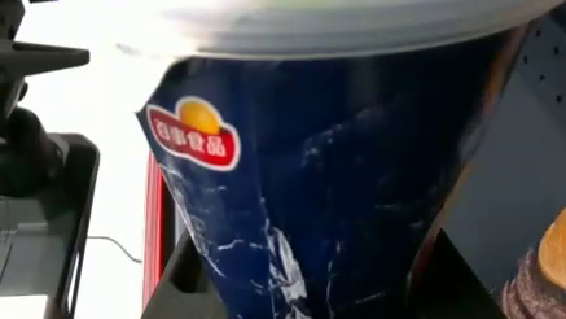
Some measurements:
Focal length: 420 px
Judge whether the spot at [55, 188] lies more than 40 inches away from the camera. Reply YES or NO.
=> NO.
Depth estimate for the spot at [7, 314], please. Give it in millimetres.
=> 386 millimetres.
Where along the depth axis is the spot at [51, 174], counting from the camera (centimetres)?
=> 47.0 centimetres.
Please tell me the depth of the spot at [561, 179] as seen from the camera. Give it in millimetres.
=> 289 millimetres.
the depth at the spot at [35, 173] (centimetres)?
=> 45.2 centimetres.
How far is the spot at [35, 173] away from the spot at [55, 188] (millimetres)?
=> 28 millimetres.
